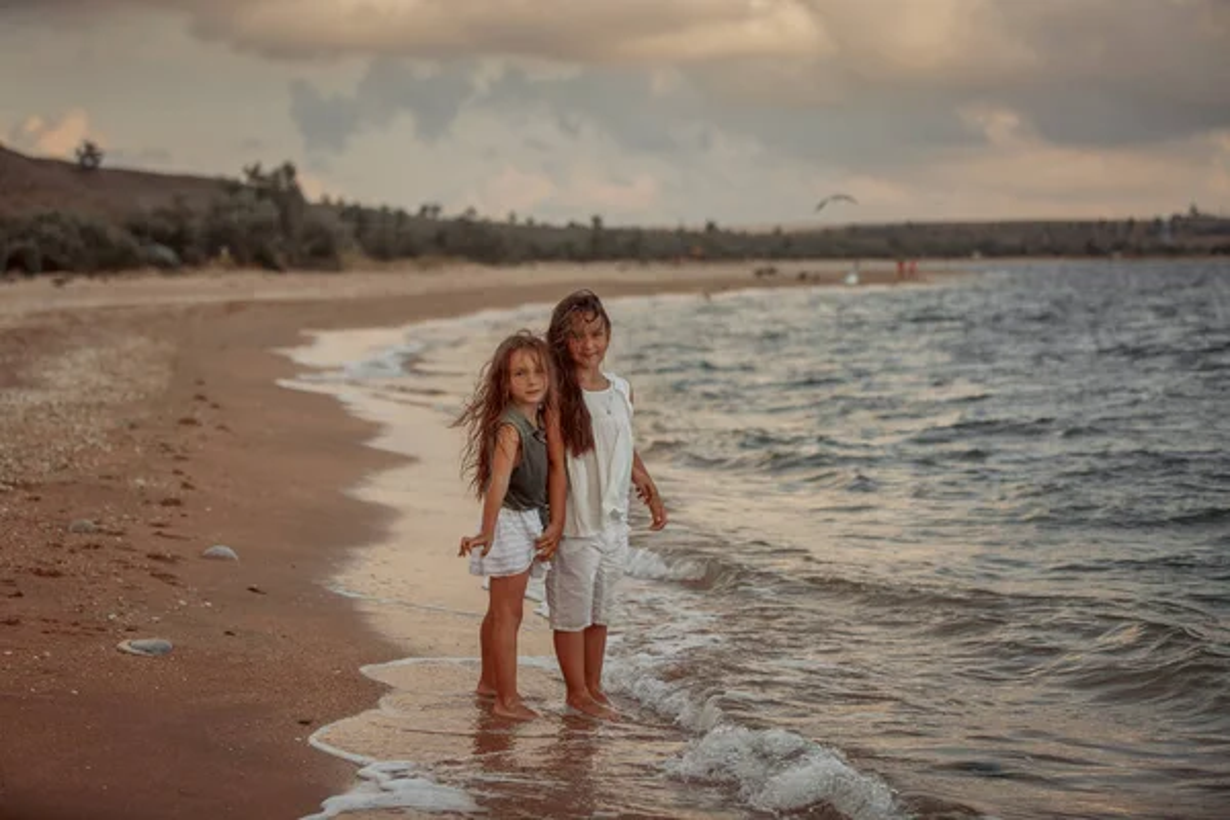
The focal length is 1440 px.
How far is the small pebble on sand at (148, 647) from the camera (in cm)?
614.1
